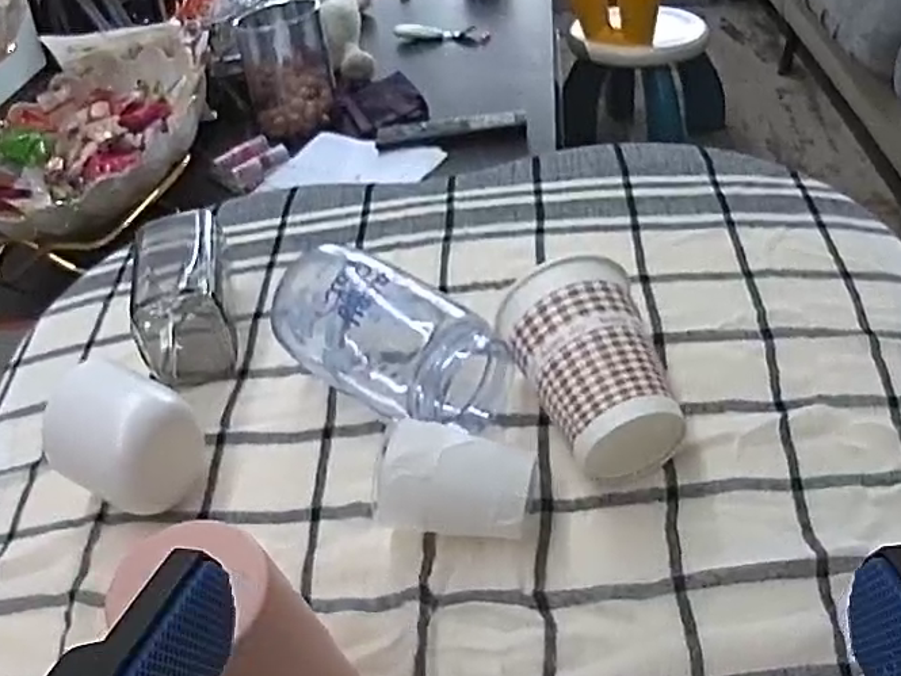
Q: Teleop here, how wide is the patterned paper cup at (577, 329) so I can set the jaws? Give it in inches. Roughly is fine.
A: 2 in.
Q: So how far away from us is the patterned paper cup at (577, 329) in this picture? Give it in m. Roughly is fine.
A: 0.39 m.
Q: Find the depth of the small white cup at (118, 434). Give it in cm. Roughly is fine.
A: 36 cm.
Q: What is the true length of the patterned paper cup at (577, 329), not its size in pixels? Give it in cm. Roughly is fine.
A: 11 cm.
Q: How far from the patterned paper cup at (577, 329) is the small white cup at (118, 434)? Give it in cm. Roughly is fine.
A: 22 cm.
